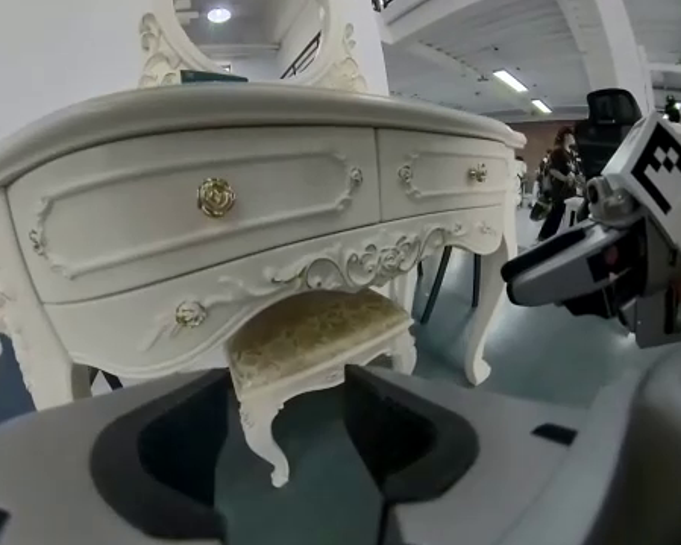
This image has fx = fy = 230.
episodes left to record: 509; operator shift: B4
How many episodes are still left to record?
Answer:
There are 509 episodes left to record.
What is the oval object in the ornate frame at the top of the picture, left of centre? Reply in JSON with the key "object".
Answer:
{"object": "mirror"}
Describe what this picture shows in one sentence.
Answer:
A robot's gripper is in front of a white carved dressing table with gold-coloured knobs, a mirror and a padded stool, in a large indoor space with people in the background.
What's the z-distance of the stool at (x=317, y=337) from the camera? Give it in inches. Answer in JSON.
Answer:
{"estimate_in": 14.5}
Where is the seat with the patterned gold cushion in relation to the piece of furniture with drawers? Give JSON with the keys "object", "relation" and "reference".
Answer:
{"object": "padded stool", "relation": "under", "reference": "dressing table"}
